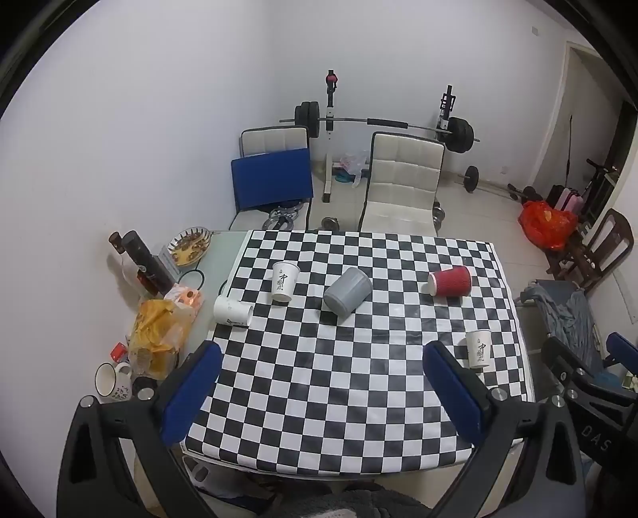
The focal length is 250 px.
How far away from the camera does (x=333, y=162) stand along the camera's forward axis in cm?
226.4

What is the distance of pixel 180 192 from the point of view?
2.555 feet

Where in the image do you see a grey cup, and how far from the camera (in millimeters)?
(347,292), 563 millimeters

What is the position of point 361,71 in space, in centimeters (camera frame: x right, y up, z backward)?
(34.4, 167.9, -154.4)

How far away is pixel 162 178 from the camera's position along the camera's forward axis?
2.171 feet

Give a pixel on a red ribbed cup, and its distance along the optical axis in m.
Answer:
(451, 281), 0.580 m

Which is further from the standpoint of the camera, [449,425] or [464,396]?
[449,425]

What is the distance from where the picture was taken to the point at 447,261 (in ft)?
2.31

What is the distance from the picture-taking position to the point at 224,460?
15.19 inches

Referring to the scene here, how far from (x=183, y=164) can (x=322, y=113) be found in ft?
5.21

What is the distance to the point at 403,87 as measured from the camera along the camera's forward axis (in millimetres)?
1616

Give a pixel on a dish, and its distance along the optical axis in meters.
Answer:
(190,246), 0.760 meters

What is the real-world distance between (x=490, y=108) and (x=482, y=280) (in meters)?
2.17

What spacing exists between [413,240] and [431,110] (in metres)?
1.84

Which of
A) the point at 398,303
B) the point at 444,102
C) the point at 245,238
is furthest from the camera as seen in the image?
the point at 444,102

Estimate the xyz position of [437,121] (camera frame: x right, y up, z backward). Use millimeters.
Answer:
(1111, 1418, -1821)

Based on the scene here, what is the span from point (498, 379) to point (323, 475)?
483 mm

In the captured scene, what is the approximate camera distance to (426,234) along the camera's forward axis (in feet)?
3.97

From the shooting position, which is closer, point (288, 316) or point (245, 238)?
point (288, 316)

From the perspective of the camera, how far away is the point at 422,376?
0.50m

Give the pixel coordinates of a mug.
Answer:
(113, 381)

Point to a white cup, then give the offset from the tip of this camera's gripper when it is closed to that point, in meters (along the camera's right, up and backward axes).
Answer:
(232, 311), offset (-0.210, -0.063, -0.426)

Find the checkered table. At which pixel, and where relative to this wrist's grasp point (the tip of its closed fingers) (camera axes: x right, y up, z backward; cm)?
(359,399), offset (8.5, -24.6, -34.9)
